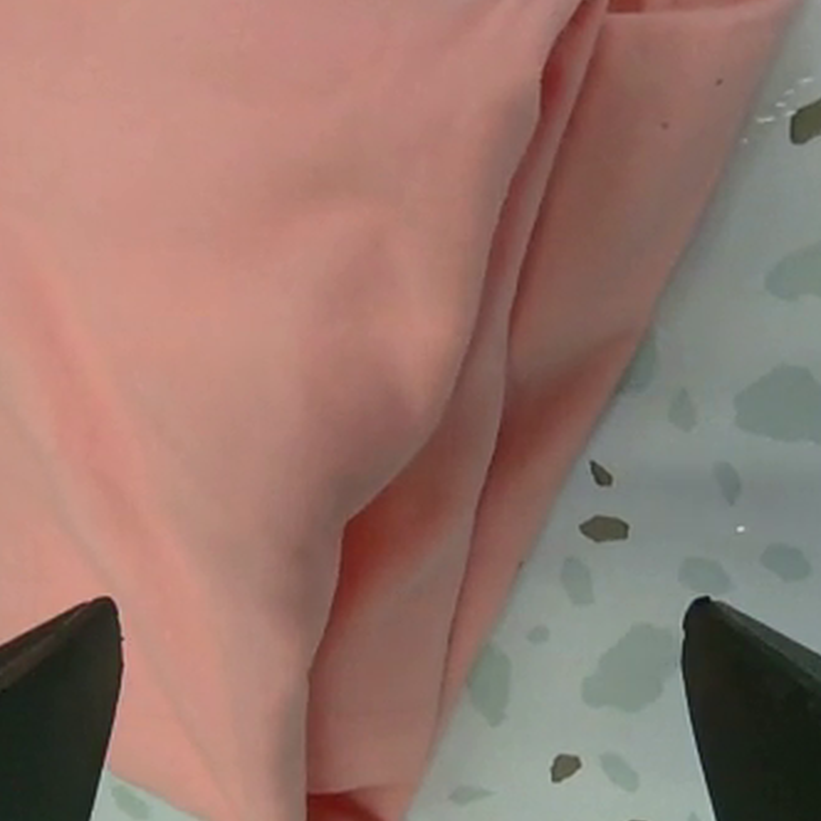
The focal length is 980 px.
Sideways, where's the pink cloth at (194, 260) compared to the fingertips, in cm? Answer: 3.7 centimeters left
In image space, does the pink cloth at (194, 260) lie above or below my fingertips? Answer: above
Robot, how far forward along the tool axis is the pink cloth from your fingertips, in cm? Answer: 6.4 centimeters
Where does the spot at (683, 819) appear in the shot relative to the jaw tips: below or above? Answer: below
